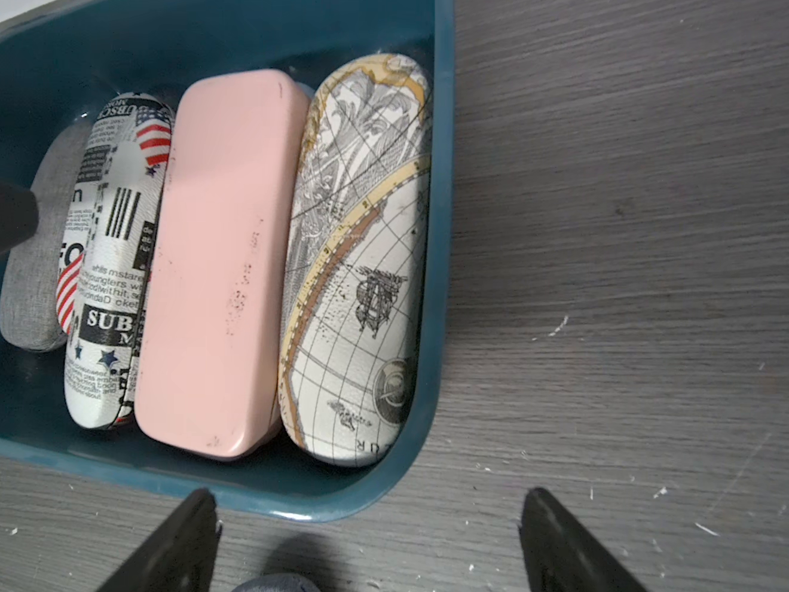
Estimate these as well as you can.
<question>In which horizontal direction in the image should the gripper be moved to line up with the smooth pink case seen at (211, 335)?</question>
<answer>Left.</answer>
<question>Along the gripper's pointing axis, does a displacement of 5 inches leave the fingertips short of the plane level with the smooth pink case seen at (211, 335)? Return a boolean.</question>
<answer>False</answer>
